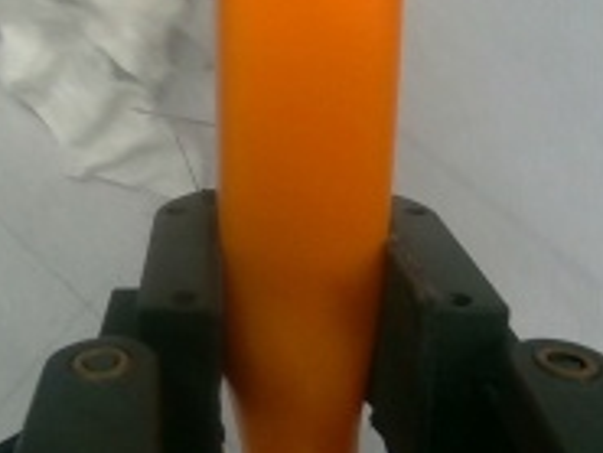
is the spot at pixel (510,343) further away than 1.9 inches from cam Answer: yes
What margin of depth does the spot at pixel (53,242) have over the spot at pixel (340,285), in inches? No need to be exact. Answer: Depth difference is 4 inches.
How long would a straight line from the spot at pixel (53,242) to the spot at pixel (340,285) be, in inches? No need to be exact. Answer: Around 5 inches, point to point.
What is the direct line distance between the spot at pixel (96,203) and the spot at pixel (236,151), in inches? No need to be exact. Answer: Best guess: 5 inches.
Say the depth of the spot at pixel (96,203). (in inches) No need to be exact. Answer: Close to 8 inches.
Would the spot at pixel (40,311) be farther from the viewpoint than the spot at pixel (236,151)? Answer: yes
